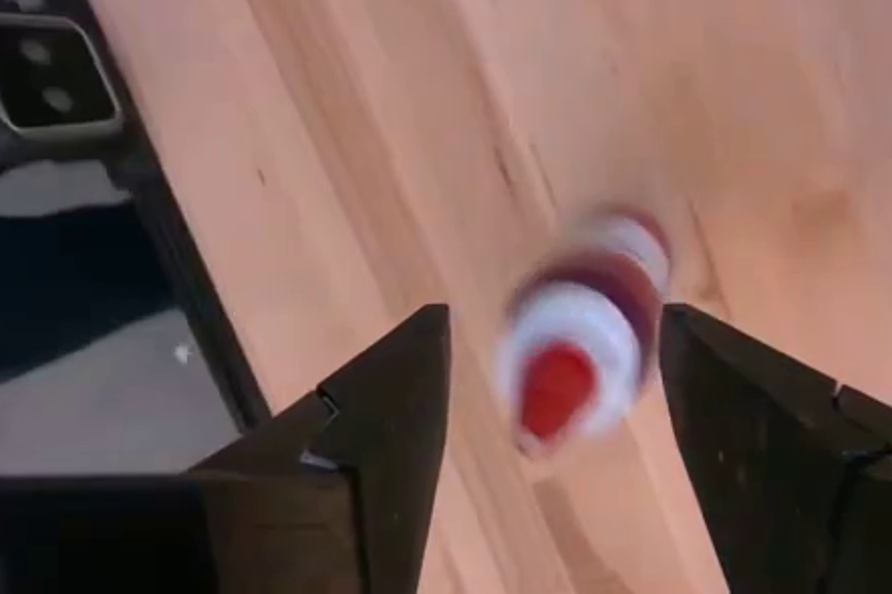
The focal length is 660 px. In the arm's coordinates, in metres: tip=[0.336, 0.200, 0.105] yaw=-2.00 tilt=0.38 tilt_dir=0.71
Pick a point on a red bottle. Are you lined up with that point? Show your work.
Red bottle: at (578, 343)
Going straight down, the gripper lands at: (594, 305)
Gap right in the picture ~ -0.002 m
Gap up in the picture ~ -0.006 m
Picture right, in the arm's axes = (cos(yaw), sin(yaw)) = (cos(-2.00), sin(-2.00)) = (-0.416, -0.909)
Picture up, in the arm's axes = (-sin(yaw), cos(yaw)) = (0.909, -0.416)
Move = gap right * picture right + gap up * picture up = -0.002 * (-0.416, -0.909) + (-0.006) * (0.909, -0.416) = (-0.005, 0.004) m
Target = tip + move = (0.336, 0.200) + (-0.005, 0.004) = (0.331, 0.204) m
Length of the move = sqrt((-0.005)**2 + 0.004**2) = 0.006 m
Lined up (within 0.02 m)? 0.006 < 0.02, so yes
